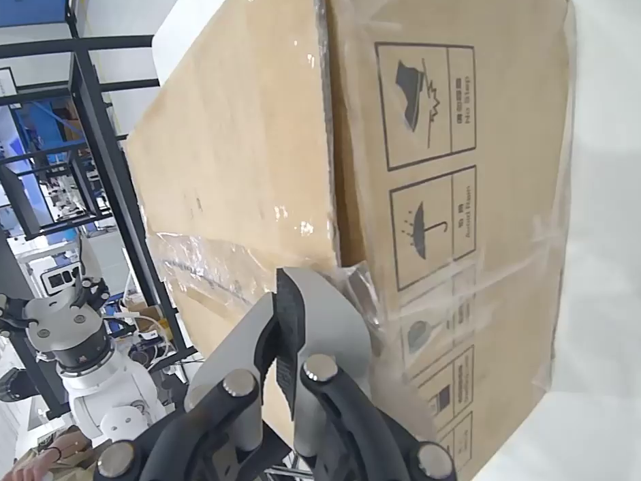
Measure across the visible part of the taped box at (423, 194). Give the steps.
True size ≈ 25.2 cm
Edge pixels: (174, 70), (562, 263)
Size in pixels = √((562 - 174)² + (263 - 70)²) = 433 px
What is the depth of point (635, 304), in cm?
17.5
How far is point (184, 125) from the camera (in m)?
0.190
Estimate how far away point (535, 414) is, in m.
0.251
